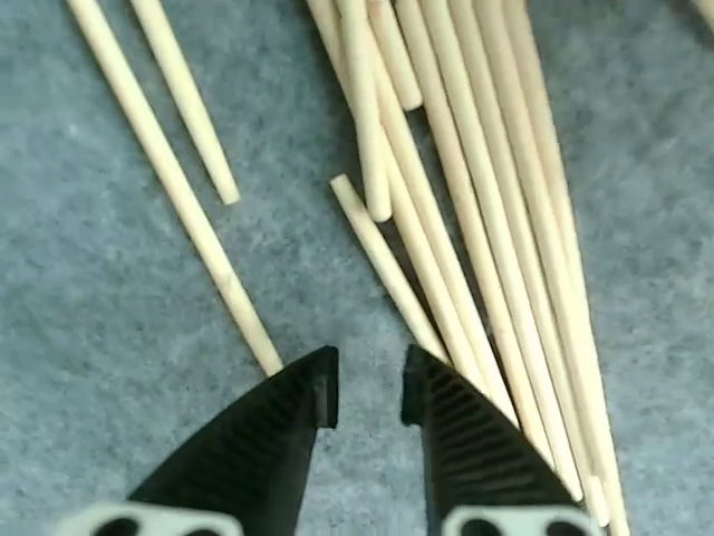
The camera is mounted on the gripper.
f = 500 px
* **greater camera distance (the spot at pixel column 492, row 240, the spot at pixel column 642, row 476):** The spot at pixel column 642, row 476
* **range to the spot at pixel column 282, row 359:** 5.6 in
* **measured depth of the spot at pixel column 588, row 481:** 5.9 in
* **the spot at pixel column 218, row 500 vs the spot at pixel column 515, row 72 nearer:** The spot at pixel column 218, row 500
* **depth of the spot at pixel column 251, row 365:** 5.6 in
